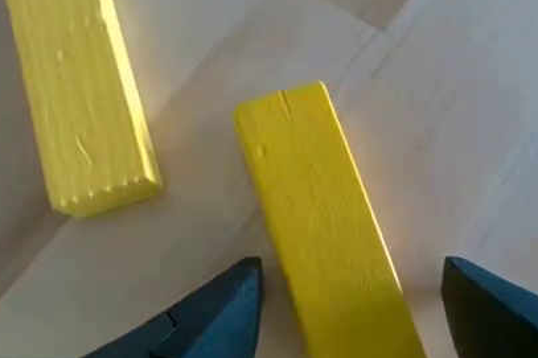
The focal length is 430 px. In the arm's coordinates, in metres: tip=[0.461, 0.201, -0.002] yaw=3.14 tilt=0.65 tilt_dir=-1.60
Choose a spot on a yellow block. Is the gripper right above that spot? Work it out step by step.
Yellow block: at (328, 295)
Going straight down, the gripper lands at: (358, 276)
Offset right in the picture ≈ -0.009 m
Offset up in the picture ≈ -0.006 m
Picture right, in the arm's axes = (cos(yaw), sin(yaw)) = (cos(3.14), sin(3.14)) = (-1.000, 0.002)
Picture up, in the arm's axes = (-sin(yaw), cos(yaw)) = (-0.002, -1.000)
Move = offset right × picture right + offset up × picture up = -0.009 × (-1.000, 0.002) + (-0.006) × (-0.002, -1.000) = (0.009, 0.006) m
Goal = tip + move = (0.461, 0.201) + (0.009, 0.006) = (0.470, 0.207) m
Distance to move = √(0.009² + 0.006²) = 0.011 m
Lined up (within 0.02 m)? 0.011 < 0.02, so yes
